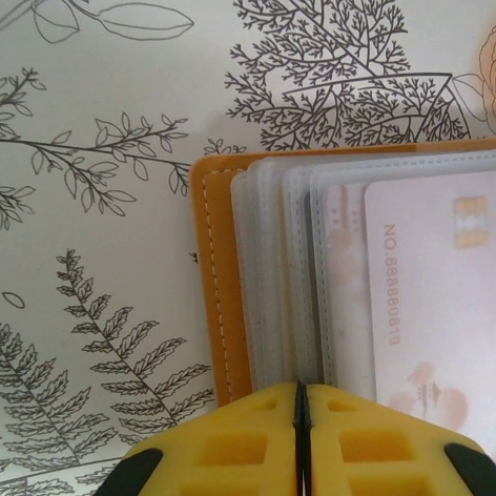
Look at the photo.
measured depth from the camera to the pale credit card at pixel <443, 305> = 9.3 centimetres
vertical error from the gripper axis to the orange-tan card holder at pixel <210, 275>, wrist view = Up 2.4 centimetres
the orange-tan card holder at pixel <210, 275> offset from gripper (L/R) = Left 2.2 centimetres
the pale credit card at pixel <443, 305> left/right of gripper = Right
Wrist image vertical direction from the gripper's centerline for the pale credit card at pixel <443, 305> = Up
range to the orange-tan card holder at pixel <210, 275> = 9.9 centimetres
